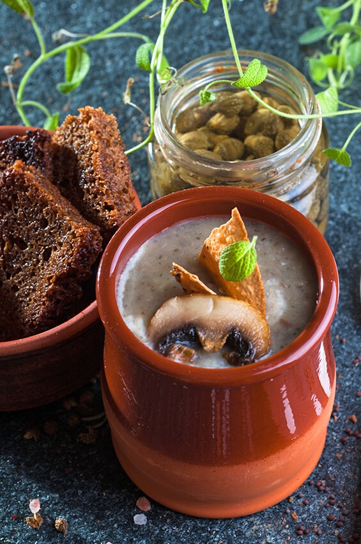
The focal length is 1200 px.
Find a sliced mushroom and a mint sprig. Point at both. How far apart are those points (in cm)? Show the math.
Sliced mushroom: at (209, 322), depth: about 44.5 cm
Mint sprig: at (238, 260), depth: about 43.7 cm
Gap in the image plane: about 2.5 cm
Depth gap = 44.5 - 43.7 = 0.8 cm
Total distance = sqrt(gap in the image plane^2 + depth gap^2) = sqrt(2.5^2 + 0.8^2) = 2.6 cm
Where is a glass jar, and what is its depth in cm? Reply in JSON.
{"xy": [257, 173], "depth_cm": 50.2}
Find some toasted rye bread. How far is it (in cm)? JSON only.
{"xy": [93, 168], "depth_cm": 50.3}
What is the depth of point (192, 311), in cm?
44.8
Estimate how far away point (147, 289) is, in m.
0.461
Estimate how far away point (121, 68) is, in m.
0.659
